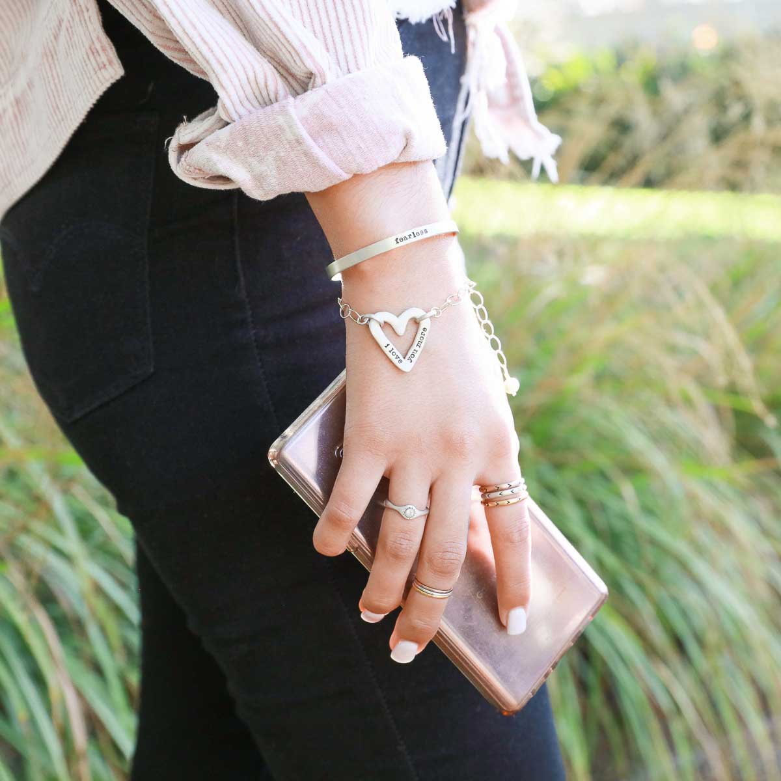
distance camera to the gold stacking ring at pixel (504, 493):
53.5 centimeters
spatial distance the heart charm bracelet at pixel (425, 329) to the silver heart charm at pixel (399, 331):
1.1 centimeters
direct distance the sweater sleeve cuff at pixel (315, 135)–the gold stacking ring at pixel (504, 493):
17.4 centimeters
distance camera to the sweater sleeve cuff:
50.6 centimeters
